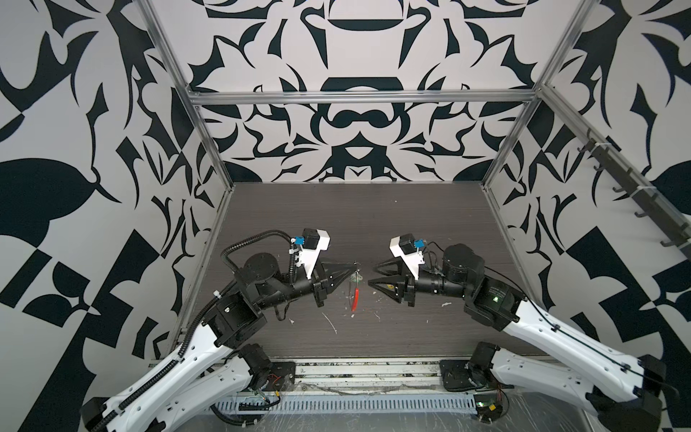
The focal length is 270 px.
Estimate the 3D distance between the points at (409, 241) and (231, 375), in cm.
48.9
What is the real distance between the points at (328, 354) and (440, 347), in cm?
33.0
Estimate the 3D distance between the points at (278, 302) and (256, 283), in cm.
9.1
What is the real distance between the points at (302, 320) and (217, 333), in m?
0.41
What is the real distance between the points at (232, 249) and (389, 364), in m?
0.61
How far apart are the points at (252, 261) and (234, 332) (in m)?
0.12
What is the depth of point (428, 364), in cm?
77.7
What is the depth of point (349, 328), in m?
0.85
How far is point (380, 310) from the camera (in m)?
0.88
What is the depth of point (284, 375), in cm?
74.3
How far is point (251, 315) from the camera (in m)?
0.48
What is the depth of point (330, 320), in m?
0.85
